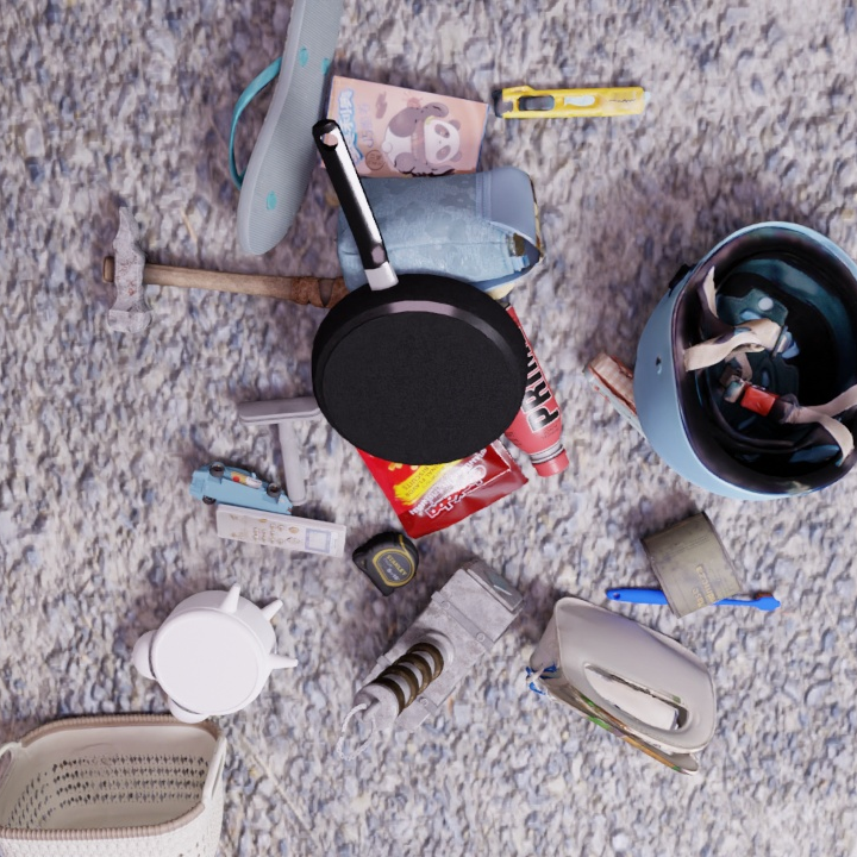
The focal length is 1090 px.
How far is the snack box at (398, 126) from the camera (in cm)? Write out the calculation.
Opposite edges: (327, 111), (482, 140)
Physical size parallel to the image plane ≈ 15.2 cm
Size in pixels = √((482 - 327)² + (140 - 111)²) = 158 px
Depth = focal length × physical size / size in pixels = 1090 × 15.2 / 158 = 104.9 cm
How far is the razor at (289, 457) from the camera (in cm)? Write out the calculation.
Opposite edges: (239, 403), (305, 503)
Physical size parallel to the image plane ≈ 12.4 cm
Size in pixels = √((305 - 239)² + (503 - 403)²) = 120 px
Depth = focal length × physical size / size in pixels = 1090 × 12.4 / 120 = 112.6 cm
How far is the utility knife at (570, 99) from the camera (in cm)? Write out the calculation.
Opposite edges: (497, 102), (646, 101)
Physical size parallel to the image plane ≈ 14.3 cm
Size in pixels = √((646 - 497)² + (102 - 101)²) = 149 px
Depth = focal length × physical size / size in pixels = 1090 × 14.3 / 149 = 104.6 cm
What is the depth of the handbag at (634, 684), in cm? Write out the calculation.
Opposite edges: (545, 629), (714, 730)
Physical size parallel to the image plane ≈ 19.8 cm
Size in pixels = √((714 - 545)² + (730 - 629)²) = 197 px
Depth = focal length × physical size / size in pixels = 1090 × 19.8 / 197 = 109.6 cm
